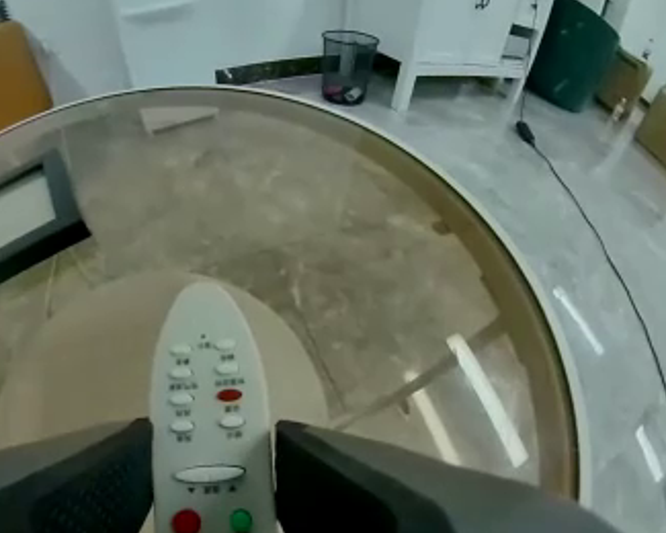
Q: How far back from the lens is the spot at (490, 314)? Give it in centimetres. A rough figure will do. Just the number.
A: 20
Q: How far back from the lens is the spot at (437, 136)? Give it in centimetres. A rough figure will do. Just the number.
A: 124
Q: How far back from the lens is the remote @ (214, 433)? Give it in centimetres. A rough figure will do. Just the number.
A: 9
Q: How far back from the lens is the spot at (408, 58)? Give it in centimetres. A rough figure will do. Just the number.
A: 116
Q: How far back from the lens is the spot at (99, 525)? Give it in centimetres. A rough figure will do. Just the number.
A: 5
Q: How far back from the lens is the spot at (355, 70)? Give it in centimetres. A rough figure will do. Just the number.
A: 121
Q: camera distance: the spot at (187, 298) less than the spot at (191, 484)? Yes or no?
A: no
